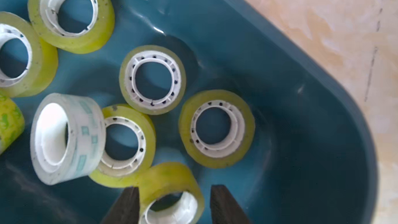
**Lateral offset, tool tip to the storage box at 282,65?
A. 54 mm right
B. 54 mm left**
A

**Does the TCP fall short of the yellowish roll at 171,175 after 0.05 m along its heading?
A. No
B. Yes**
A

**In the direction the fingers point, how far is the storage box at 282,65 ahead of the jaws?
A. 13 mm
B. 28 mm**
B

